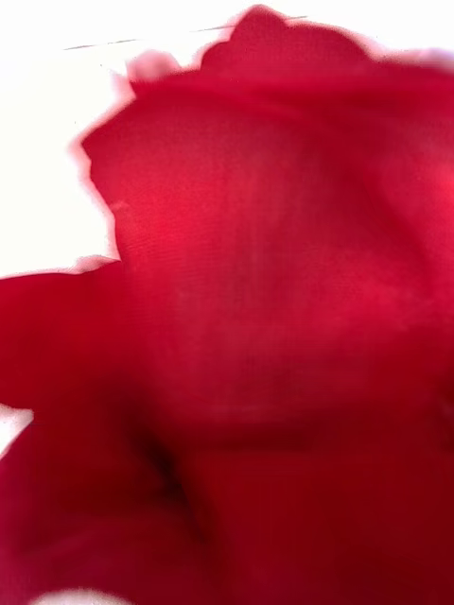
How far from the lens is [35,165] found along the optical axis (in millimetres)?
92

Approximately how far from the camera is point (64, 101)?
0.297 ft

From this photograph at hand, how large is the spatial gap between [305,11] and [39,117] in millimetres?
70

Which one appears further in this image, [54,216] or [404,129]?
[54,216]

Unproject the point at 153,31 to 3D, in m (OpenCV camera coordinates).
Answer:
(-0.017, -0.066, 0.089)

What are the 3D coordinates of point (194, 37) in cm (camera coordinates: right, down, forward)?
(-0.7, -6.5, 8.9)

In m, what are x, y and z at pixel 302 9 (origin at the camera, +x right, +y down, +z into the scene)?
(0.019, -0.071, 0.089)

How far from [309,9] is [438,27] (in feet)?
0.103

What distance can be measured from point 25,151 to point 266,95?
64 millimetres

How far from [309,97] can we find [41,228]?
0.229 feet

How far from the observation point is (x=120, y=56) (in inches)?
3.53

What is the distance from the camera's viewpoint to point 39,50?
3.53 inches

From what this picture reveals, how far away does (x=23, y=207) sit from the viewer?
9.3cm

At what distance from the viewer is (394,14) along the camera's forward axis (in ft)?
0.291

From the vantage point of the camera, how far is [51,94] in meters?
0.090

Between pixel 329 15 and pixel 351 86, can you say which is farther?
pixel 329 15

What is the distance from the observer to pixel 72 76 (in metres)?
0.090

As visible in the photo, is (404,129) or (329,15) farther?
(329,15)

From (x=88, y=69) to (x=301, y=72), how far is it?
0.058 metres

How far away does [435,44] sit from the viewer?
0.292 feet

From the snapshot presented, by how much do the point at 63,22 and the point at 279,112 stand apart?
0.066 metres
